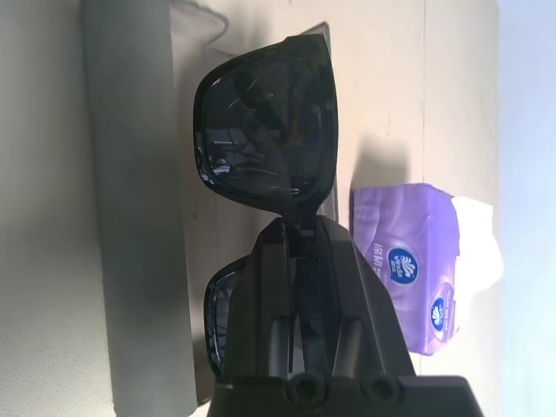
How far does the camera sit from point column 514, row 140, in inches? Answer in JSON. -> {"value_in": 32.6}
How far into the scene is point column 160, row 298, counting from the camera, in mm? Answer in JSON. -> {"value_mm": 130}
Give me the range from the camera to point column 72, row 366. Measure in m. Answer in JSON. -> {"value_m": 0.130}
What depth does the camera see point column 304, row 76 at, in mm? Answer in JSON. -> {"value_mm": 126}
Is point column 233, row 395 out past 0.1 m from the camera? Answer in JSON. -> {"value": false}
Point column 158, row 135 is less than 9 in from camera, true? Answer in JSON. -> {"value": true}
